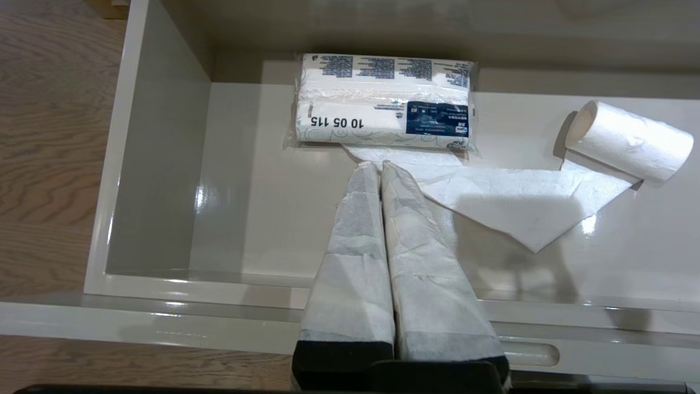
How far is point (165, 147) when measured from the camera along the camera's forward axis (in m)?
0.374

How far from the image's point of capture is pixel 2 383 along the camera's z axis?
30.80 inches

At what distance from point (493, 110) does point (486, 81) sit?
0.037m

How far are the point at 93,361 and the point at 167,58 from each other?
71.6 centimetres

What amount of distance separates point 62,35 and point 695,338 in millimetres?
1219

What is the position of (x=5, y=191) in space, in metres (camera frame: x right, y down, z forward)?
(-0.760, -0.012, 0.857)

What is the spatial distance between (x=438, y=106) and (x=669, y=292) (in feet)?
1.046

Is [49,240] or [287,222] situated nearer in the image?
[287,222]

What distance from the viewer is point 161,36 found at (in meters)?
0.350

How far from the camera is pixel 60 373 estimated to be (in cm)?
78.5

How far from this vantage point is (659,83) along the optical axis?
474mm

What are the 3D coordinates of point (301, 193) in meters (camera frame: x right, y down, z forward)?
(-0.055, -0.003, 0.449)

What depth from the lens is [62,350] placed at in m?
0.792

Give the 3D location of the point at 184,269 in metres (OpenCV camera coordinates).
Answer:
(-0.181, 0.079, 0.429)

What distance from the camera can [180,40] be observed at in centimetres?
38.3

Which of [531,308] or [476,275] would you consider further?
[476,275]

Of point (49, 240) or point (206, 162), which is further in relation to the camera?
point (49, 240)

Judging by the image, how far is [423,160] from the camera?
451 millimetres

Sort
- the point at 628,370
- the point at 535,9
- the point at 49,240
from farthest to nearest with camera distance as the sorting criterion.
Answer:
the point at 49,240 > the point at 535,9 > the point at 628,370

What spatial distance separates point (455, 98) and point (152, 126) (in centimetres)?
30.5

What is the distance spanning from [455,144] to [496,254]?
0.422 feet

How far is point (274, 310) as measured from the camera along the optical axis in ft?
0.892

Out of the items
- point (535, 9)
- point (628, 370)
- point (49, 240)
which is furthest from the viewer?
point (49, 240)
